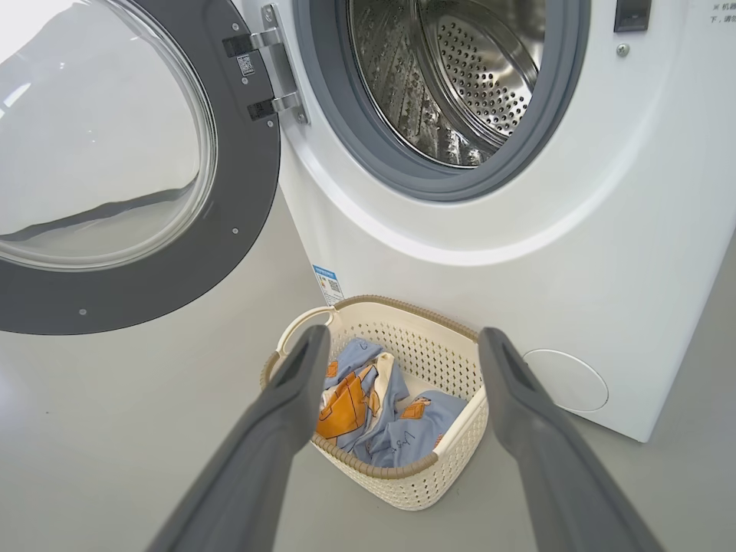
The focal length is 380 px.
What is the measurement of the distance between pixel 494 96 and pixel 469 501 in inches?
24.68

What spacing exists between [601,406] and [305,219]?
50.6 centimetres

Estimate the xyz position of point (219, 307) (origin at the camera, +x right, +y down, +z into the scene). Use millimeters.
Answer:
(-349, 73, 923)

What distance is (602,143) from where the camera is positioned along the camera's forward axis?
0.294 meters

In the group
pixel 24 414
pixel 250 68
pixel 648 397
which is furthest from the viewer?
pixel 24 414

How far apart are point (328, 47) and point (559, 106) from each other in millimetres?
296

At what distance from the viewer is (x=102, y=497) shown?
57.0 cm

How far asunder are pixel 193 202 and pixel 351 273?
0.267 meters

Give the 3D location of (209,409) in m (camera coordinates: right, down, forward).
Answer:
(-0.269, 0.227, 0.665)

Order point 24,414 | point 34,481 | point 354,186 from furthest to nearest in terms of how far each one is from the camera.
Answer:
point 24,414 > point 34,481 > point 354,186

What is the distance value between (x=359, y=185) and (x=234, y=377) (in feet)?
1.408

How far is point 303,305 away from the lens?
2.780ft

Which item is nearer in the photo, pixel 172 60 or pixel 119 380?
pixel 172 60

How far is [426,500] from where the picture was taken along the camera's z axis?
0.410 m

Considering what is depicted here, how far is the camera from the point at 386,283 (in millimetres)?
596

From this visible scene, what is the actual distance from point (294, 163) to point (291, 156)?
0.011 meters

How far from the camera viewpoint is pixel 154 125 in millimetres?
430

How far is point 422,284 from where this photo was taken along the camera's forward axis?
53.5 centimetres

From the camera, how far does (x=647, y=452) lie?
43.7 centimetres

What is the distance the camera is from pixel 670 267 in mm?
295

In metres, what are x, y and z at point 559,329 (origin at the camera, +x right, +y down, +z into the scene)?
(0.212, 0.059, 0.412)

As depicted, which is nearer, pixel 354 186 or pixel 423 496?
pixel 423 496

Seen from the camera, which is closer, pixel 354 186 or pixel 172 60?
pixel 172 60
